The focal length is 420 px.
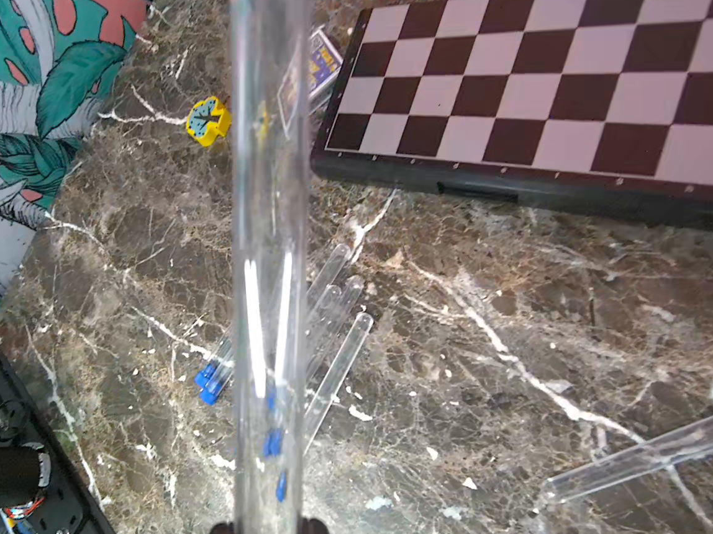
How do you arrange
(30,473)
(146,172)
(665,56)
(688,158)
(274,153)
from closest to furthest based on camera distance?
1. (274,153)
2. (688,158)
3. (665,56)
4. (30,473)
5. (146,172)

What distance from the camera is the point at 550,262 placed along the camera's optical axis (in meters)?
0.330

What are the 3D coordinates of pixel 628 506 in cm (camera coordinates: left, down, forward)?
(-15.4, 13.3, 27.7)

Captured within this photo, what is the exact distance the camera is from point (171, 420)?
0.384 metres

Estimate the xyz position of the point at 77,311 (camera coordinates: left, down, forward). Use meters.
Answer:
(0.360, 0.052, 0.472)

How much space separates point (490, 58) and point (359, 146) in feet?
0.353

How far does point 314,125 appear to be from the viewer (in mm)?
423

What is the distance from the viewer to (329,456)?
1.087 ft

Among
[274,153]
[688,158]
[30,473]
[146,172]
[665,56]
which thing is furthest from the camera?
[146,172]

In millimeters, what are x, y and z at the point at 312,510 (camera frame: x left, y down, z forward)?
(36, 183, 322)

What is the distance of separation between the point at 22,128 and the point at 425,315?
0.603m

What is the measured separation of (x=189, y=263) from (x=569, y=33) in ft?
1.201

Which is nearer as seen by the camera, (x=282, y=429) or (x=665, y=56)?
(x=282, y=429)

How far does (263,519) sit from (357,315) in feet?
0.919

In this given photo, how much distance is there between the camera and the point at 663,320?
0.302m

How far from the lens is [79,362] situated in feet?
1.463

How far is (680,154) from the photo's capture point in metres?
0.299

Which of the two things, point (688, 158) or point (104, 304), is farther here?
point (104, 304)

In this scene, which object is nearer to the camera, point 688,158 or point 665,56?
point 688,158

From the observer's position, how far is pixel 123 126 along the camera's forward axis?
0.536 m

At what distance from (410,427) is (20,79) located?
2.100 feet

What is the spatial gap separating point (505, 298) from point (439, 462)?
0.120 metres

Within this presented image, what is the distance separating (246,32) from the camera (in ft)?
0.236
